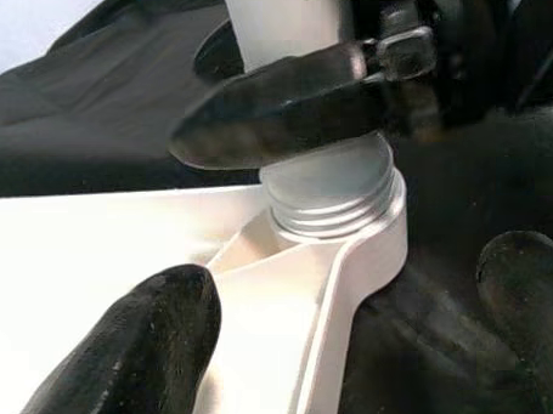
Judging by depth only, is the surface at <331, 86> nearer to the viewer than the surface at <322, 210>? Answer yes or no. yes
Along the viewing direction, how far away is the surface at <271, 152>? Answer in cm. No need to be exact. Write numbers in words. fourteen centimetres
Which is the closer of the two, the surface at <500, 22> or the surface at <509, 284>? the surface at <509, 284>
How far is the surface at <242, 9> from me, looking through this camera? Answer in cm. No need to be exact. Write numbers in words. fourteen centimetres
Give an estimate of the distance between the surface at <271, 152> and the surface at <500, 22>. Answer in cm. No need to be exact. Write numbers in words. seven centimetres
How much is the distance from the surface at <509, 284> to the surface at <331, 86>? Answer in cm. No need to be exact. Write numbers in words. seven centimetres
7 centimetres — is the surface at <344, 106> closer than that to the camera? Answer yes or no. no
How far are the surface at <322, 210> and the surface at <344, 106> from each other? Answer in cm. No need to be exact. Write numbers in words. six centimetres
